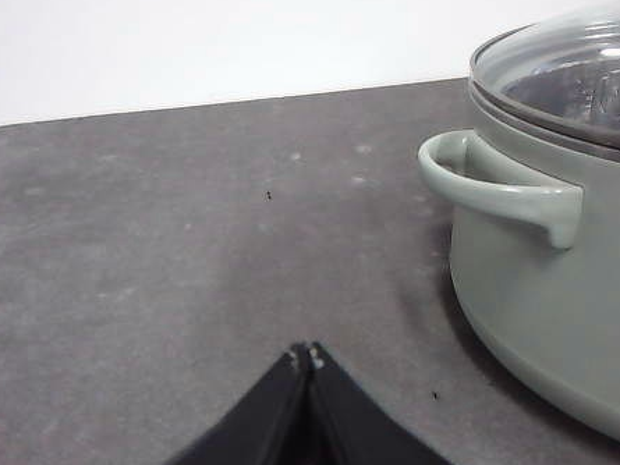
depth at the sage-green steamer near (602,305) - 23.3 cm
